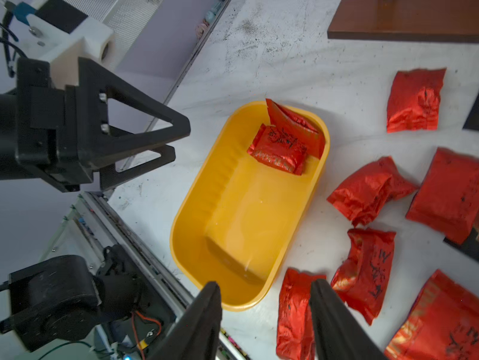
The glossy yellow plastic tray at (247, 201) won't move. To reach it, does the crinkled red tea bag at (416, 85) go up or down in the image? down
To bring the glossy yellow plastic tray at (247, 201) into line with the stationary gripper, toward which side of the picture should it be moved? right
To reach the glossy yellow plastic tray at (247, 201), which way would the crinkled red tea bag at (416, 85) need to slide across the image, right or left? left
